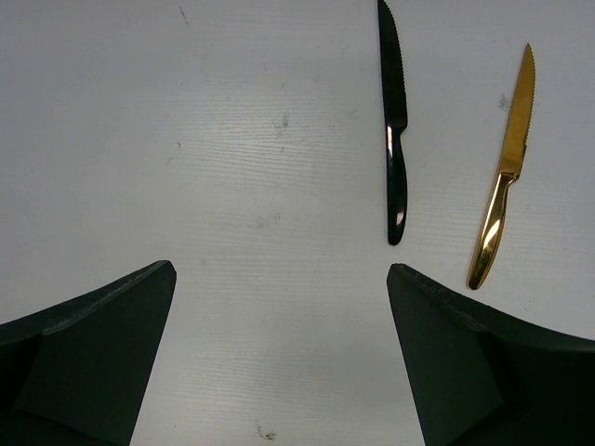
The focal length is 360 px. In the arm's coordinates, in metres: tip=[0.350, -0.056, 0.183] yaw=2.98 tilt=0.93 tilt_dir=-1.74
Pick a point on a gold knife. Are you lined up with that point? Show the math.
Gold knife: pixel (517, 127)
Where the gripper would land if it went straight down: (287, 257)
Gap right in the image ≈ 0.198 m
Gap up in the image ≈ 0.111 m
Image right, in the arm's axes = (cos(yaw), sin(yaw)) = (cos(2.98), sin(2.98)) = (-0.987, 0.161)
Image up, in the arm's axes = (-sin(yaw), cos(yaw)) = (-0.161, -0.987)
Move = gap right · image right + gap up · image up = 0.198 · (-0.987, 0.161) + 0.111 · (-0.161, -0.987) = (-0.213, -0.078) m
New position = tip + move = (0.350, -0.056) + (-0.213, -0.078) = (0.137, -0.134) m
Length of the move = √((-0.213)² + (-0.078)²) = 0.227 m
Lined up (within 0.02 m)? 0.227 ≥ 0.02, so no
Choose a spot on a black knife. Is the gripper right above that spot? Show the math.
Black knife: pixel (393, 84)
Where the gripper would land if it went straight down: (287, 257)
Gap right in the image ≈ 0.091 m
Gap up in the image ≈ 0.149 m
Image right, in the arm's axes = (cos(yaw), sin(yaw)) = (cos(2.98), sin(2.98)) = (-0.987, 0.161)
Image up, in the arm's axes = (-sin(yaw), cos(yaw)) = (-0.161, -0.987)
Move = gap right · image right + gap up · image up = 0.091 · (-0.987, 0.161) + 0.149 · (-0.161, -0.987) = (-0.114, -0.132) m
New position = tip + move = (0.350, -0.056) + (-0.114, -0.132) = (0.236, -0.188) m
Length of the move = √((-0.114)² + (-0.132)²) = 0.174 m
Lined up (within 0.02 m)? 0.174 ≥ 0.02, so no
